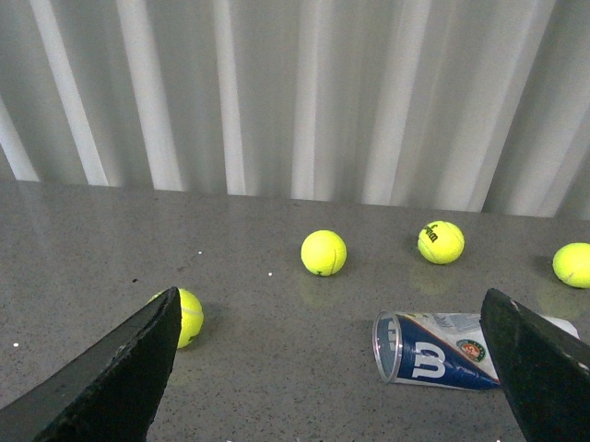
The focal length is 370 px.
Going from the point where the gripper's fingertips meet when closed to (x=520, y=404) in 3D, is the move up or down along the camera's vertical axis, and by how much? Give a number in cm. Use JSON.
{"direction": "down", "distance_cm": 2.1}

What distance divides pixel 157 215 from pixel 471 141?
59.6 centimetres

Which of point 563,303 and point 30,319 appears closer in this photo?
point 30,319

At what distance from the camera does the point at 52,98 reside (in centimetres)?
69.6

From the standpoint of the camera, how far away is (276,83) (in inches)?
25.52

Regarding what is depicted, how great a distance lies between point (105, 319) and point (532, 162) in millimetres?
760

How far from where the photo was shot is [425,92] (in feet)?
2.093

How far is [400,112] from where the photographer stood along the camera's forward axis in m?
0.651

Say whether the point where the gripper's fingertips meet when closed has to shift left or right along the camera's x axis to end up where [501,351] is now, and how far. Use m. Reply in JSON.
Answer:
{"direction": "right", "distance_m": 0.043}

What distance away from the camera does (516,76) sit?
0.604 m

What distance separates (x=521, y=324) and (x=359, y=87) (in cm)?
62.5

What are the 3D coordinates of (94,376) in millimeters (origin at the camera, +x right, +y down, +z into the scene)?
(-37, 27, 67)

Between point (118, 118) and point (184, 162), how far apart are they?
15.0 centimetres

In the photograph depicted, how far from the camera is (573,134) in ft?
2.075

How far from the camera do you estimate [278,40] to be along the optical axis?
60.9 centimetres

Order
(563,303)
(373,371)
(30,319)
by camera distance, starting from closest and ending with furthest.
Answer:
(373,371)
(30,319)
(563,303)

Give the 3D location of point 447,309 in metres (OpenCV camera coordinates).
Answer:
(0.211, 0.115, 0.505)

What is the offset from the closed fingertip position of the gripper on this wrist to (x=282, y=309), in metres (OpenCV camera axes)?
(-0.025, 0.089, 0.386)

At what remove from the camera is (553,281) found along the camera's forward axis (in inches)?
22.49

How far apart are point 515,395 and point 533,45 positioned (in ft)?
2.218

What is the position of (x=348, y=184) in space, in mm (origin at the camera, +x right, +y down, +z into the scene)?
(108, -85, 747)

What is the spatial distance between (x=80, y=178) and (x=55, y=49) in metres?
0.265

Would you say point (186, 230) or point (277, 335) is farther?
point (186, 230)

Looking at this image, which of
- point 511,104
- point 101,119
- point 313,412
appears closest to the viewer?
point 313,412

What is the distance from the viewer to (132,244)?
59.5cm

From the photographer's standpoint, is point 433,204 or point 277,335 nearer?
point 277,335

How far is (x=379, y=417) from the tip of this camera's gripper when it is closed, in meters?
0.323
